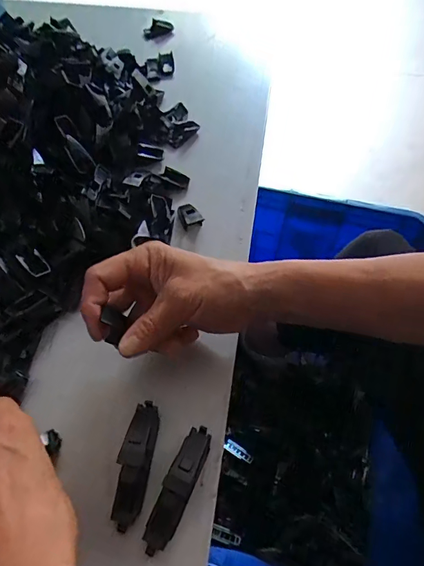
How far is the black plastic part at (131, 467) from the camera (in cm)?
28.1
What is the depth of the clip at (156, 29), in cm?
56.5
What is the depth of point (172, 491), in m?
0.263
